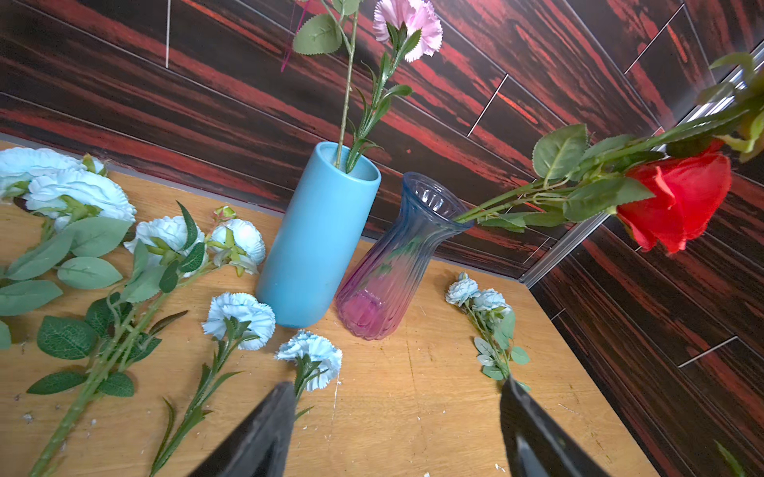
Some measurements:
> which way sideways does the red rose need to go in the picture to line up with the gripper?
left
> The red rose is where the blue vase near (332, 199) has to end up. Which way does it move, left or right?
right
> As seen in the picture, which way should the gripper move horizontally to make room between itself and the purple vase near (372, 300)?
right
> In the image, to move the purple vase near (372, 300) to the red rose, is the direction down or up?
up
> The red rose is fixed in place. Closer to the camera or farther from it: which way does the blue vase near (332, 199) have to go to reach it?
closer
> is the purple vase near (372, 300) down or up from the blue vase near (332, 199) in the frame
down
